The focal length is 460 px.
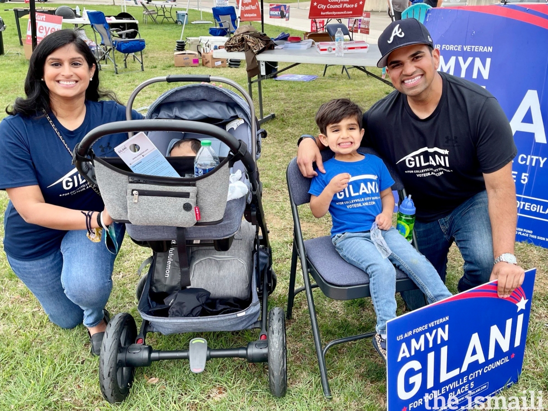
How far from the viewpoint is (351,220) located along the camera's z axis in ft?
7.14

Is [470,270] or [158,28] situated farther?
[158,28]

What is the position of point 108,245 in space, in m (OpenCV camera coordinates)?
(-0.75, 0.18, 2.07)

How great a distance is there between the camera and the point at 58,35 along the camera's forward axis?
2111 mm

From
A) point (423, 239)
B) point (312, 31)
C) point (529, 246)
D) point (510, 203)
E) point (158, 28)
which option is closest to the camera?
point (510, 203)

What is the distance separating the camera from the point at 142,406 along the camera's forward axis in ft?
6.69

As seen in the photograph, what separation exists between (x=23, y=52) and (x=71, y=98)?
10.9 m

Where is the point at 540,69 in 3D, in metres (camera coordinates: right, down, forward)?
(1.75, -0.89, 2.98)

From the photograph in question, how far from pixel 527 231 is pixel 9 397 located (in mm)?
3400

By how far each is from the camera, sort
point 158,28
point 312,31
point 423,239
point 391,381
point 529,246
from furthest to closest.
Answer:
point 158,28, point 312,31, point 529,246, point 423,239, point 391,381

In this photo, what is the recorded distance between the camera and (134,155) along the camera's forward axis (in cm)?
166

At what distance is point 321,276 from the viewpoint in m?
2.00

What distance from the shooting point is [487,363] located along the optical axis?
1.90 meters

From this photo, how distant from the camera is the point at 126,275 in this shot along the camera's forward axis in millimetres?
3095

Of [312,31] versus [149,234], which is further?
[312,31]

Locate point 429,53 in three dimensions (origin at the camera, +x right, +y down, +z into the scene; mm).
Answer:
(701, -686, 2054)

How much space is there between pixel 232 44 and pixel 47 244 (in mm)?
4093

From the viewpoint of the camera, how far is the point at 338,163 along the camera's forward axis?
222 centimetres

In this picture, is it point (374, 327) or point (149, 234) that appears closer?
point (149, 234)

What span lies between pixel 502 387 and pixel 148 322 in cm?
162

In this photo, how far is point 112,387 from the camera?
195 centimetres

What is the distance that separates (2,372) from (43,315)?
0.46m

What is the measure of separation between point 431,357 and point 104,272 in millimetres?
1543
